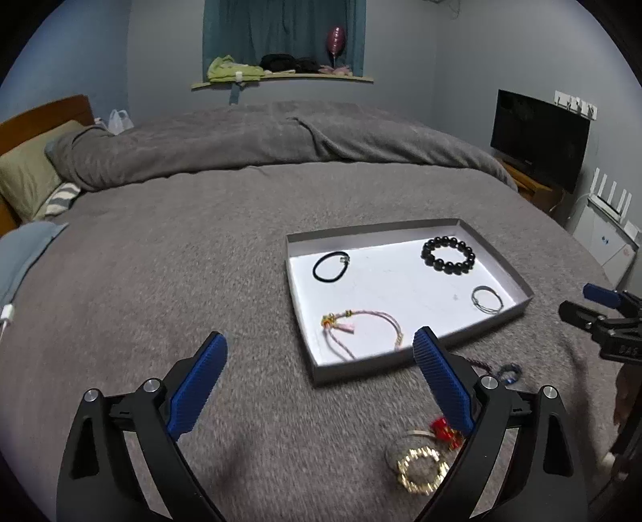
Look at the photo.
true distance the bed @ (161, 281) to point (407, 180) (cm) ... 59
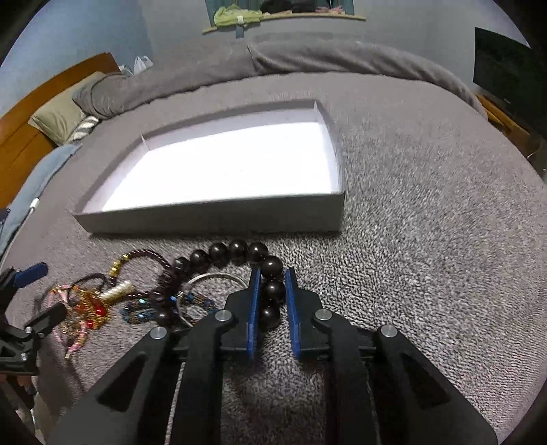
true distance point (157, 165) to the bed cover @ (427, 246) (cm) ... 33
